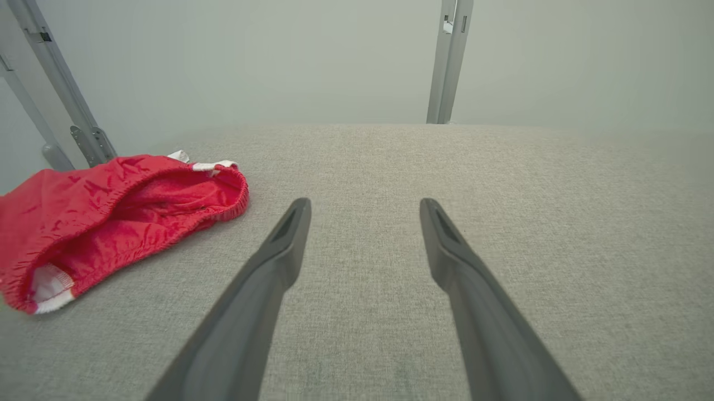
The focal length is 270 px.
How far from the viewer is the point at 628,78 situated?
684 millimetres

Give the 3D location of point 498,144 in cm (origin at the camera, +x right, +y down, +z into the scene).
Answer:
(18.8, -6.2, 36.8)

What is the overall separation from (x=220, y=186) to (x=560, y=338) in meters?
0.295

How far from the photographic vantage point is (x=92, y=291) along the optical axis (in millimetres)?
195

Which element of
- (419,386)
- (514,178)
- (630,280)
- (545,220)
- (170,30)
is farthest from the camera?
(170,30)

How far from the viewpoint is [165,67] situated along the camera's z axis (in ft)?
2.225

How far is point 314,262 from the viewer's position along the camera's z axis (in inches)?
8.39

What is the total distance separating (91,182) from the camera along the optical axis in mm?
235

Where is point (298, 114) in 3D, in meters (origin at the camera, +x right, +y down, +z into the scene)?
(-0.168, -0.211, 0.753)

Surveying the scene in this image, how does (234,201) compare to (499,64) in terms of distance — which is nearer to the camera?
(234,201)

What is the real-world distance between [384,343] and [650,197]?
1.035ft

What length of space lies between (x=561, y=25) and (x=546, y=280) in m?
0.705

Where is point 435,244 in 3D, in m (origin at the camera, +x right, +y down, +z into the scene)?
(0.024, 0.017, 0.086)

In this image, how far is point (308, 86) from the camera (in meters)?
0.707

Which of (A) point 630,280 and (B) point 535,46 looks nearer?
(A) point 630,280

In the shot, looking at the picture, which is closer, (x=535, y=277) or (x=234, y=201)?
(x=535, y=277)

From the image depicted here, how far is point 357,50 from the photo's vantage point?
25.86 inches

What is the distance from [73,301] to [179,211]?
0.099m

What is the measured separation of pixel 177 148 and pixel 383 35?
507mm

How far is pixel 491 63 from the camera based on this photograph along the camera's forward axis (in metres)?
0.678

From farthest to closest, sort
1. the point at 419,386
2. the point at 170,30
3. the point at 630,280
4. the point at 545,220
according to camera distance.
the point at 170,30 > the point at 545,220 > the point at 630,280 > the point at 419,386

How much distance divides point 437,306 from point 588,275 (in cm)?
12.0

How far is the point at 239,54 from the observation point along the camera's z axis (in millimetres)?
661
